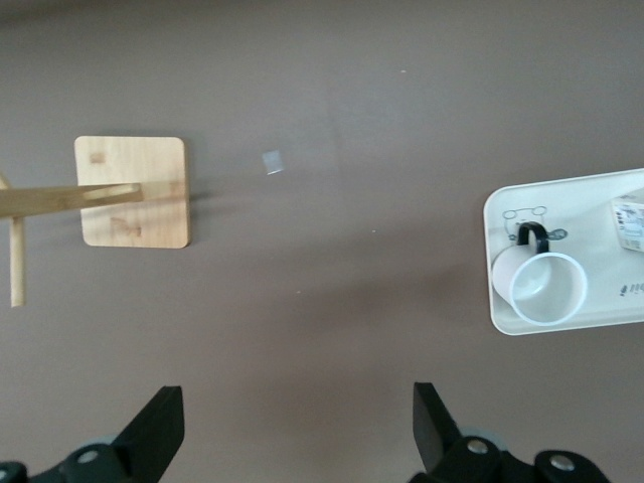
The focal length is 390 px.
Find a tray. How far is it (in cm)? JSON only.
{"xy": [574, 208], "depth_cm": 54.1}
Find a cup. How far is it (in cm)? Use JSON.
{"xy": [544, 284], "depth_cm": 56.3}
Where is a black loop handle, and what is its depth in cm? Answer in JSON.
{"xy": [526, 226], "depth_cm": 51.0}
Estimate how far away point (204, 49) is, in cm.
53.3
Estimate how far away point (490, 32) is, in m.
0.51
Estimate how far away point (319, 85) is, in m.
0.53
